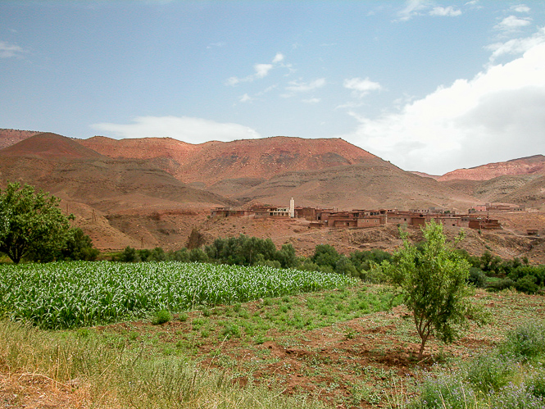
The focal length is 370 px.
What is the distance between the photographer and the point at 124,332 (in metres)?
11.0

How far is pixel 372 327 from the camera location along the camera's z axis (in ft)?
39.3

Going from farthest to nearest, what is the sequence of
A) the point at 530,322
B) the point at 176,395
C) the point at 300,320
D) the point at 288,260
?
the point at 288,260
the point at 300,320
the point at 530,322
the point at 176,395

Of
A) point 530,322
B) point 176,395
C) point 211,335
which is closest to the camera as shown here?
point 176,395

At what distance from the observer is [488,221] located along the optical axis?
4922 centimetres

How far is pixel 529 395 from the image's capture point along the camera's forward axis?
498 cm

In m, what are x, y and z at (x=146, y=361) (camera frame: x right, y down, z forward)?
(-2.26, 2.82, 6.61)

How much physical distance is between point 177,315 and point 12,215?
17.0m

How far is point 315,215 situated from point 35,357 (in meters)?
52.8

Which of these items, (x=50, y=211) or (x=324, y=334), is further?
(x=50, y=211)

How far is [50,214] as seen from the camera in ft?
87.6

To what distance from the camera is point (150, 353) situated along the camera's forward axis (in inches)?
335

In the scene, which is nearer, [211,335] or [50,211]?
[211,335]

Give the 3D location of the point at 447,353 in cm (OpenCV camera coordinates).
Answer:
(426, 364, 900)

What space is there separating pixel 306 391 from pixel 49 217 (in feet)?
83.8

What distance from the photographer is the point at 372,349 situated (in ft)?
31.1

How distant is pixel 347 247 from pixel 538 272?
17835 millimetres

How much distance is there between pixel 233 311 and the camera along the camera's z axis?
14680 millimetres

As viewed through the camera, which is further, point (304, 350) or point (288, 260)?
point (288, 260)

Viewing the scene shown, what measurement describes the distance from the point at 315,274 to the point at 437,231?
15815mm

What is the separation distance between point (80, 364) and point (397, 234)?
140 feet

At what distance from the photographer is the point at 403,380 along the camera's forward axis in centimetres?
738

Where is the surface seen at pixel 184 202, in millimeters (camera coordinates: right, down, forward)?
(-18282, -342, 76875)
